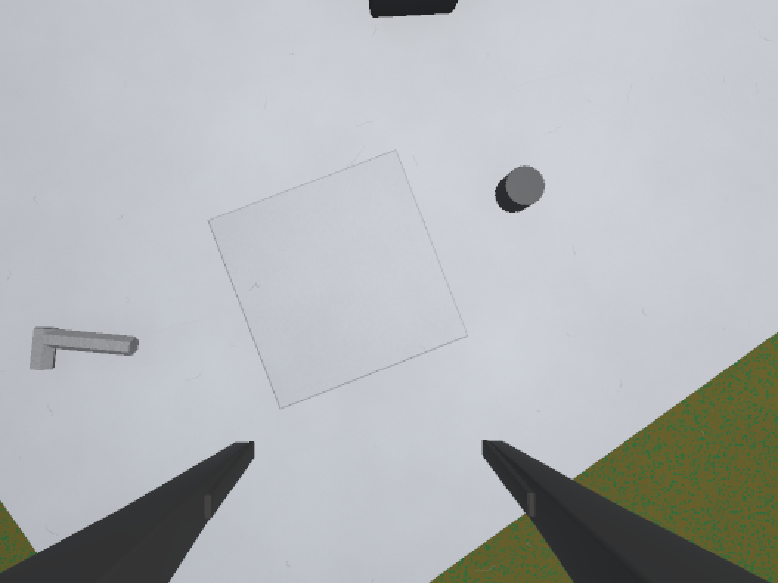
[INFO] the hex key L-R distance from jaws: 5 inches left
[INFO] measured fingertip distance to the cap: 5 inches
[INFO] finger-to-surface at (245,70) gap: 6 inches
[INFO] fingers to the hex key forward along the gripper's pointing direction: 1 inch
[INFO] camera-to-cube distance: 4 inches
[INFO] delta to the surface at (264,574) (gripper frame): 2 inches left; 3 inches down; 1 inch forward
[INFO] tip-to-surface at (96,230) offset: 5 inches left; 3 inches up; 1 inch forward
